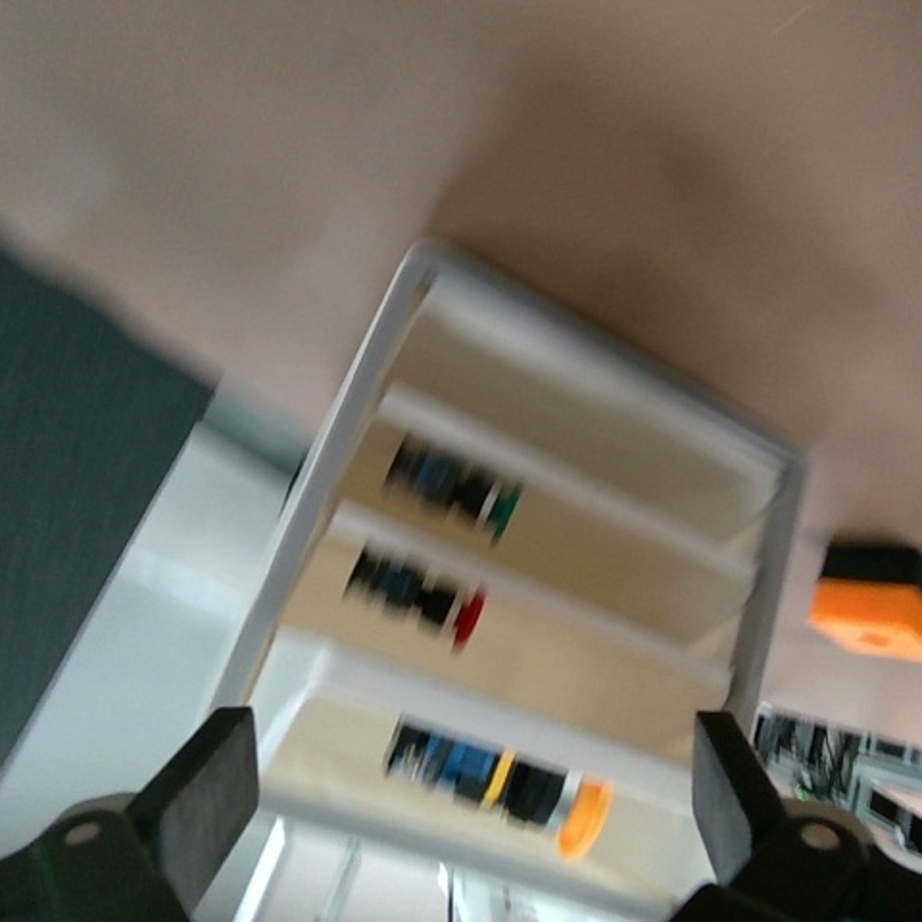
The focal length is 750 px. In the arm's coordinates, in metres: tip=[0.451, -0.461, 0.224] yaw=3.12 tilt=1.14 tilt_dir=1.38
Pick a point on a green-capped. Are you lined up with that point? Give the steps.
Green-capped: at (458, 490)
Spot straight below the gripper: (725, 47)
Offset right in the picture ≈ -0.080 m
Offset up in the picture ≈ -0.251 m
Picture right, in the arm's axes = (cos(yaw), sin(yaw)) = (cos(3.12), sin(3.12)) = (-1.000, 0.022)
Picture up, in the arm's axes = (-sin(yaw), cos(yaw)) = (-0.022, -1.000)
Move = offset right × picture right + offset up × picture up = -0.080 × (-1.000, 0.022) + (-0.251) × (-0.022, -1.000) = (0.086, 0.249) m
Target = tip + move = (0.451, -0.461) + (0.086, 0.249) = (0.537, -0.212) m
Length of the move = √(0.086² + 0.249²) = 0.263 m
Lined up (within 0.02 m)? 0.263 ≥ 0.02, so no
